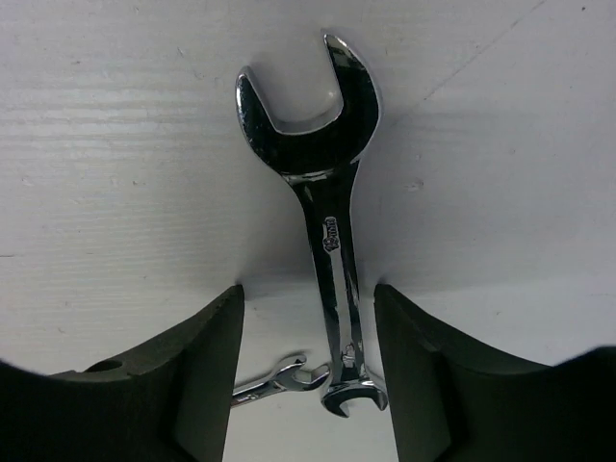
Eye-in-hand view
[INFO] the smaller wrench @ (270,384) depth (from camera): 18.6 centimetres
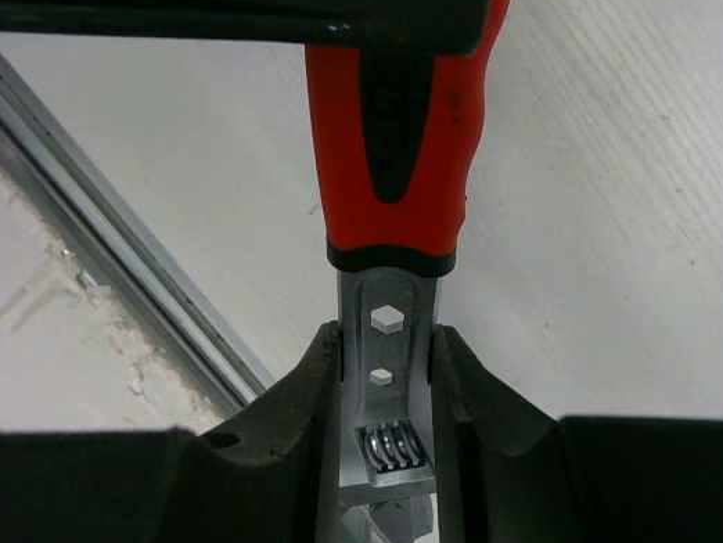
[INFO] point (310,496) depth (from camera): 8.0 centimetres
